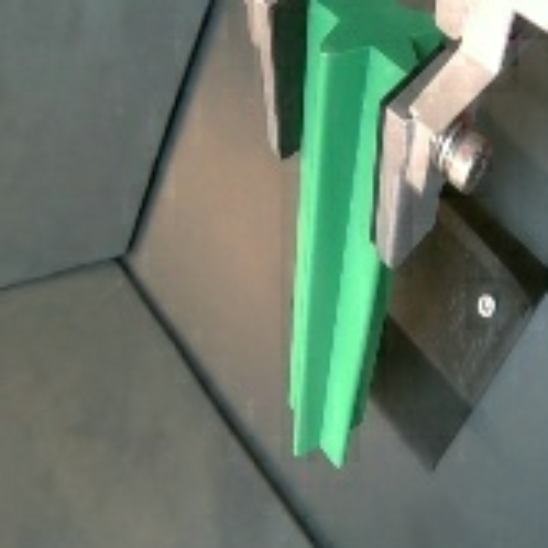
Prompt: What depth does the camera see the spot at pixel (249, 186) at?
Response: I'd say 40.2 centimetres.

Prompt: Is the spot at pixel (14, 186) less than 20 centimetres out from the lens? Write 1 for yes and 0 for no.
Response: 0

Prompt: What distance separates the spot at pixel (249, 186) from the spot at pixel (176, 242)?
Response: Around 8.9 centimetres, point to point.

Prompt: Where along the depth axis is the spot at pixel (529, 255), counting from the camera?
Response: Estimated at 27.9 centimetres.

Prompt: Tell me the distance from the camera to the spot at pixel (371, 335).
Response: 17.3 centimetres.

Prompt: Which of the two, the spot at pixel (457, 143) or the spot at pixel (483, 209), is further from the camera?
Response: It's the spot at pixel (483, 209).

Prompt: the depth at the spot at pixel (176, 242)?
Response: About 45.5 centimetres from the camera.

